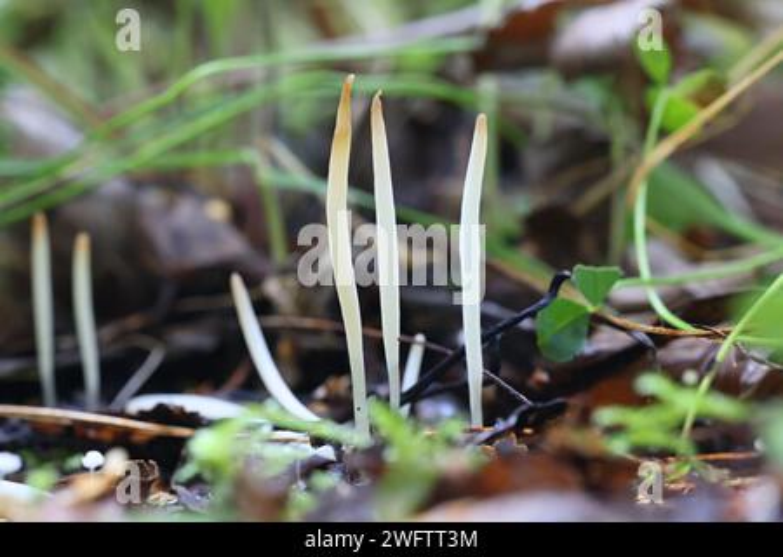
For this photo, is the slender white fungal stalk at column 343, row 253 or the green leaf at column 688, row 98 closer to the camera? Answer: Of the slender white fungal stalk at column 343, row 253 and the green leaf at column 688, row 98, nearest the camera position is the slender white fungal stalk.
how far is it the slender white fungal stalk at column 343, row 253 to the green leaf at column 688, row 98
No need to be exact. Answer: Measured point to point, the slender white fungal stalk at column 343, row 253 and the green leaf at column 688, row 98 are 5 inches apart.
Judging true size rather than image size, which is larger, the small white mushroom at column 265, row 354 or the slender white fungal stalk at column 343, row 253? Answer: Setting the small white mushroom at column 265, row 354 against the slender white fungal stalk at column 343, row 253, the bigger one is the slender white fungal stalk.
